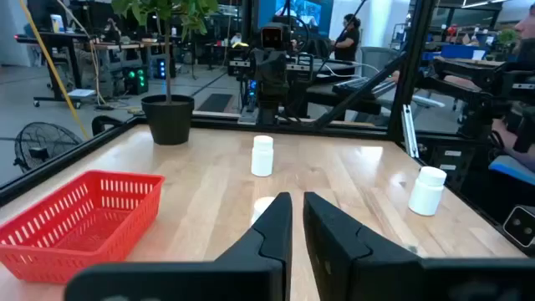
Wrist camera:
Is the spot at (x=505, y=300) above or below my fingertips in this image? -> below
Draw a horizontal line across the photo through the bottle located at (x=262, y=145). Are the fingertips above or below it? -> below
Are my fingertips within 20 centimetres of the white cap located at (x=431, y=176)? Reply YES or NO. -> NO
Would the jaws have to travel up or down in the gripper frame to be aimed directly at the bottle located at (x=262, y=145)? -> down
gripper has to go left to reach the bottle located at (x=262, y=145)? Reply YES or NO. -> YES
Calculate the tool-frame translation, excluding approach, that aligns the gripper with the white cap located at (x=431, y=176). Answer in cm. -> 23.2 centimetres right, 11.5 centimetres down
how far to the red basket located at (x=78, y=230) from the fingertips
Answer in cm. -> 34.4 centimetres
